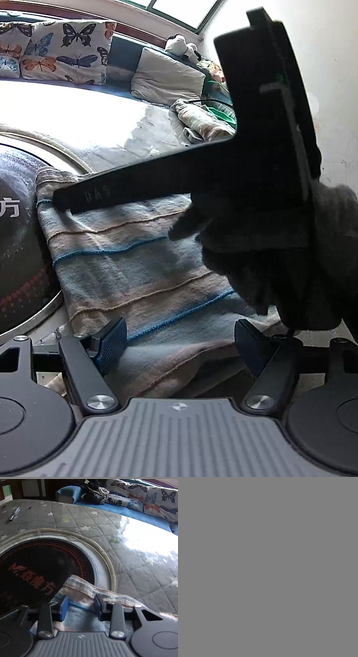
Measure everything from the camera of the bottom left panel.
Tell me: the surface at (49,609) or the quilted counter at pixel (139,569), which is nearer the camera?
A. the surface at (49,609)
B. the quilted counter at pixel (139,569)

A

I'd like the distance from the camera to the round black heater plate at pixel (28,569).
A. 43.6 cm
B. 21.6 cm
C. 88.3 cm

B

Give me the depth of the surface at (100,615).
A. 9.5 cm
B. 5.6 cm
C. 3.3 cm

A

Measure the straight-line distance from the quilted counter at pixel (139,569) to the round black heater plate at pixel (28,569).
A. 42.3 cm
B. 21.4 cm

B

How far does the camera sit from the surface at (100,560)?
A. 44.5 cm
B. 23.8 cm
C. 12.7 cm
D. 83.3 cm

B

Distance from the surface at (41,525) to the surface at (100,615)?
A. 21.8 cm
B. 31.4 cm

B

Answer this for the image: the surface at (133,500) closer to the camera than the surface at (140,623)?
A. No
B. Yes

A

I'd like to know the distance between the surface at (49,609) and the surface at (74,518).
A. 32.9 cm
B. 56.1 cm
C. 95.7 cm
D. 163.4 cm

A

